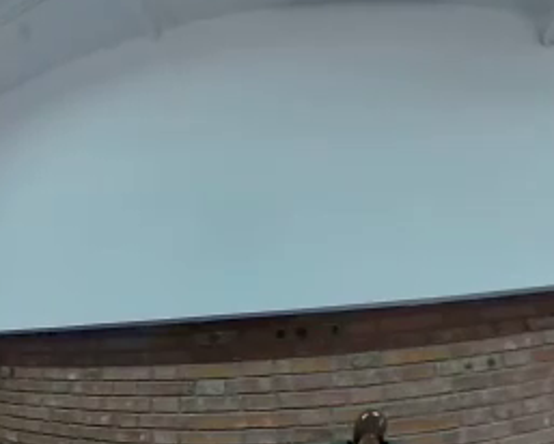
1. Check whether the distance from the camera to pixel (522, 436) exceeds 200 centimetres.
no
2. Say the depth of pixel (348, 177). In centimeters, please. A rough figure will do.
114 centimetres
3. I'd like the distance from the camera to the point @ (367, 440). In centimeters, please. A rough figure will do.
9 centimetres
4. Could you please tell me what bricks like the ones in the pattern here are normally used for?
Building walls or paving
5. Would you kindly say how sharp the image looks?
Rather soft and blurry
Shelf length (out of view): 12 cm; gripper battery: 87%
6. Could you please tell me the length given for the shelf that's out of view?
The shelf's length is given as 12 cm.
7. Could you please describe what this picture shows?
A large, smooth, pale blue-grey surface fills most of the view, with a brick-patterned area along the bottom and a small dark, rounded object at the lower edge.
